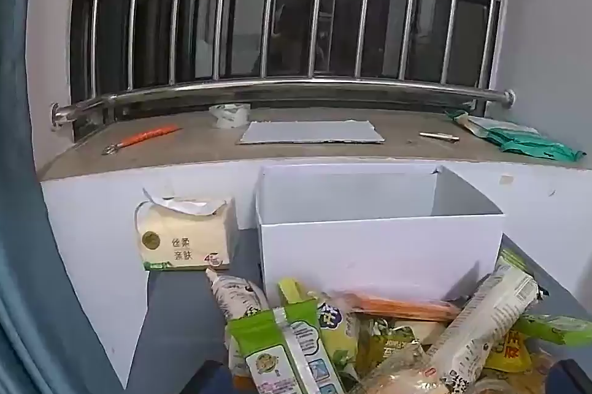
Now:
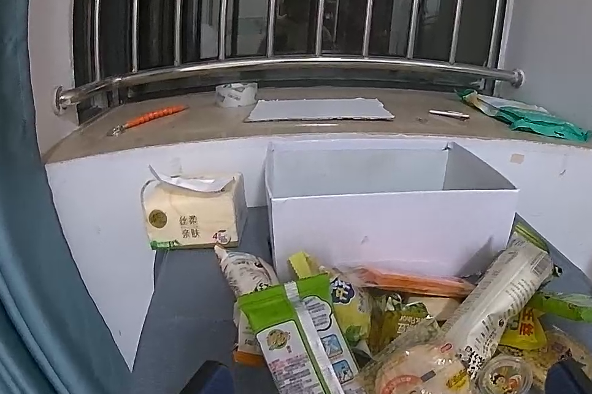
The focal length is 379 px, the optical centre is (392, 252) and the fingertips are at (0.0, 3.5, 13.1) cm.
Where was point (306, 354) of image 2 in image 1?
[294, 378]
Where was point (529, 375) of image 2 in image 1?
out of view
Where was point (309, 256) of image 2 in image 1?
[298, 281]
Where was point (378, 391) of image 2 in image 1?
out of view
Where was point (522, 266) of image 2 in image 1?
[506, 291]
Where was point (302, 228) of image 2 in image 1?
[291, 254]
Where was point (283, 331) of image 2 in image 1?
[272, 355]
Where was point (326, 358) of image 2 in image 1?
[313, 381]
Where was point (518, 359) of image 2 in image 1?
[502, 383]
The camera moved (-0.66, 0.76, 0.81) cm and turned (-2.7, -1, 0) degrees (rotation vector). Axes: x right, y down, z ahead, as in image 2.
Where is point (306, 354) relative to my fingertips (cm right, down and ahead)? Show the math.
In image 1: (294, 378)
Lens distortion: small
Without the rotation = (294, 378) rotated by (2.7, 1, 0) degrees = (302, 358)
Shift in x = 302 - 306 = -4 px, too small to triangulate
Depth ≈ 27.3 cm
Right of the camera ≈ -6.5 cm
Down from the camera ≈ 7.6 cm
From the fingertips = (right, down, depth) - fingertips = (-6.5, 7.6, 27.3) - (0.0, 3.5, 13.1) = (-6.5, 4.1, 14.2) cm
Between the fingers? no
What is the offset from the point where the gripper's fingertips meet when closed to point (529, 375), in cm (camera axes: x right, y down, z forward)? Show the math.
In image 1: out of view, so can't triangulate
Depth ≈ 30.8 cm
Right of the camera ≈ 12.2 cm
Down from the camera ≈ 10.9 cm
From the fingertips = (right, down, depth) - fingertips = (12.2, 10.9, 30.8) - (0.0, 3.5, 13.1) = (12.2, 7.4, 17.7) cm
Between the fingers? no
